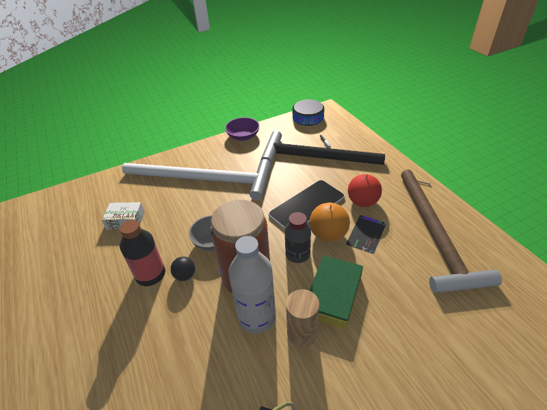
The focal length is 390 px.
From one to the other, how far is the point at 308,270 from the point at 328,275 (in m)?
0.055

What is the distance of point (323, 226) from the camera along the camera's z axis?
704mm

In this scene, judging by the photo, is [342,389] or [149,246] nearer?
[342,389]

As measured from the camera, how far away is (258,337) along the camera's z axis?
2.015 feet

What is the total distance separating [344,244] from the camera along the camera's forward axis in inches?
29.20

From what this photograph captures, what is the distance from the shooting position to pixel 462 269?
2.158 ft

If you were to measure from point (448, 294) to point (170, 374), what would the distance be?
0.459 metres

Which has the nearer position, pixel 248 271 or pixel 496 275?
pixel 248 271

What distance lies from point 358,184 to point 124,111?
7.651 ft

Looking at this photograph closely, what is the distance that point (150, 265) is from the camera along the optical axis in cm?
66.3

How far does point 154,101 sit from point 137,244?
2.364 meters

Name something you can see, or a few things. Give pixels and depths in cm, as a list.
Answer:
- sponge (336, 290): 63.3 cm
- bottle (252, 287): 53.2 cm
- card (366, 234): 75.7 cm
- box (122, 214): 78.6 cm

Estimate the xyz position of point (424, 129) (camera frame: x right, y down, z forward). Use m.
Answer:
(0.909, -0.455, 2.368)

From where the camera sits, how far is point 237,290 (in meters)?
0.545

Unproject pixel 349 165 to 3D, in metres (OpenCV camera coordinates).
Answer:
(0.175, -0.091, 0.911)

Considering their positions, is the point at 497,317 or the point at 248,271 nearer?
the point at 248,271

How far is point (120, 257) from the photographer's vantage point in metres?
0.743

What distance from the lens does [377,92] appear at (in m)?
2.715
